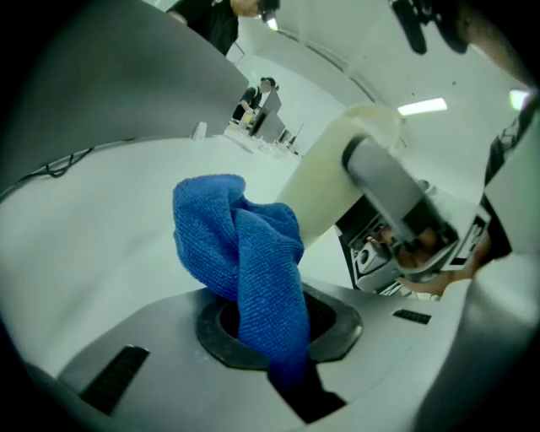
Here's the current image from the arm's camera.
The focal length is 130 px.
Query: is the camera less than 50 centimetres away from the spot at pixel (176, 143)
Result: Yes
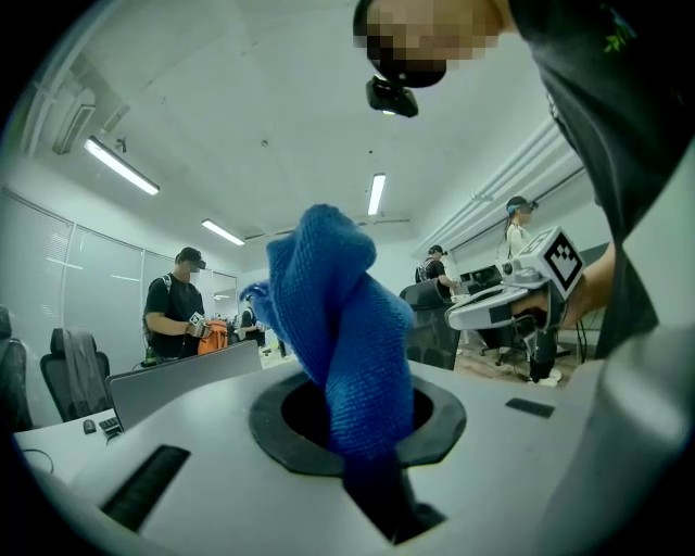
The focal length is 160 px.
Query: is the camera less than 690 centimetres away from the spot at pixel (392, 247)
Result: Yes
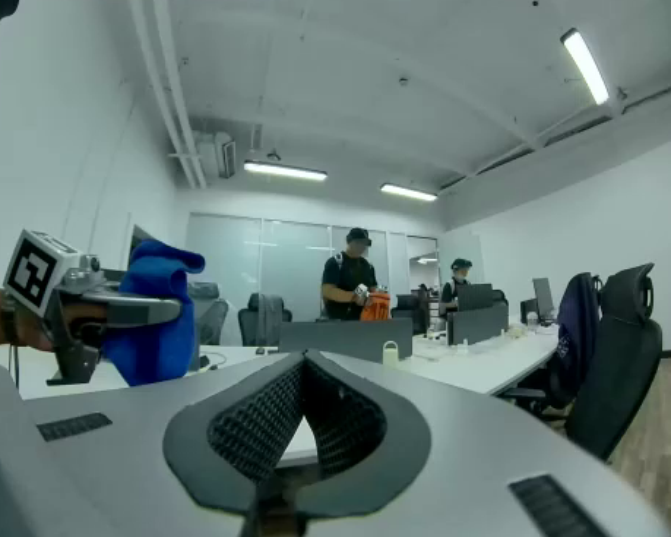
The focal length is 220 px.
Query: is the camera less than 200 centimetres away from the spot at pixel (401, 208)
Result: No
